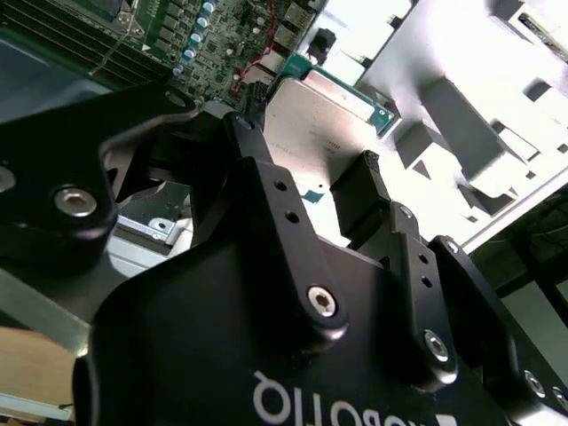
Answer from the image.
- Which of the surface at (x=376, y=295) and the surface at (x=13, y=27) is at the greater distance from the camera?
(A) the surface at (x=376, y=295)
(B) the surface at (x=13, y=27)
- B
- From the camera's point of view, is the surface at (x=219, y=205) more than 0.05 meters away?
(A) Yes
(B) No
- A
- Give me the depth of the surface at (x=178, y=322).
(A) 0.009 meters
(B) 0.060 meters
(C) 0.016 meters
(D) 0.032 meters
- B
- Tell me how far into the scene the surface at (x=531, y=229) sits, measured from the camera.
(A) 8.025 meters
(B) 2.658 meters
(C) 4.618 meters
(D) 1.530 meters
- D
- Estimate the depth separation of the surface at (x=507, y=290) relative to the surface at (x=235, y=138).
(A) 0.988 meters
(B) 1.595 meters
- B
- Please give distance of the surface at (x=13, y=27) from the surface at (x=376, y=295).
(A) 0.573 meters
(B) 0.366 meters
(C) 0.234 meters
- B
